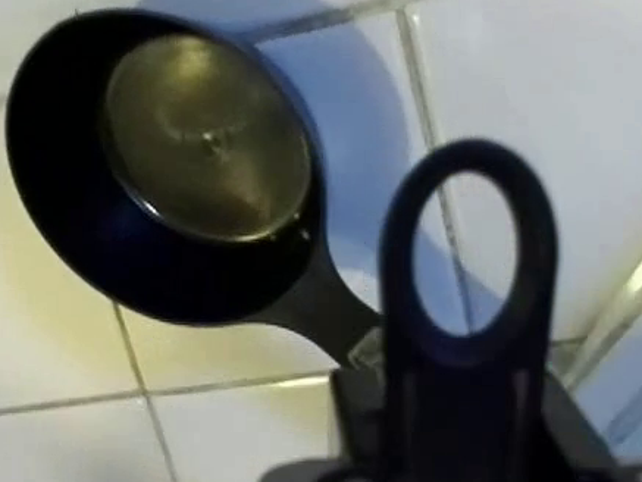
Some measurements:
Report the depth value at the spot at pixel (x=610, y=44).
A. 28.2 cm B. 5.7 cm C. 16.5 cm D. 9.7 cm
A

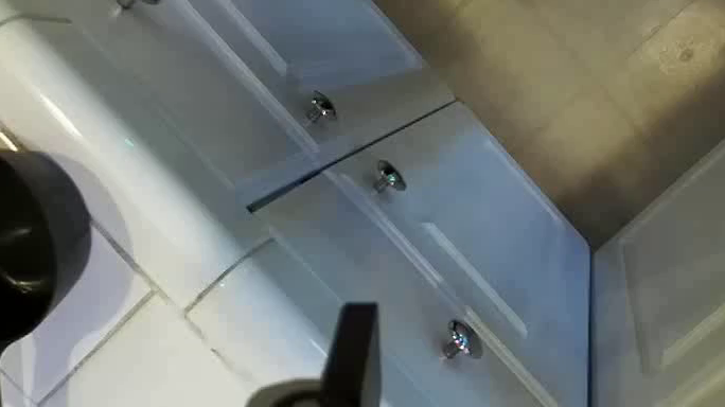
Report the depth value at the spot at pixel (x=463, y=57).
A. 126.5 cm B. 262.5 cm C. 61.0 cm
A

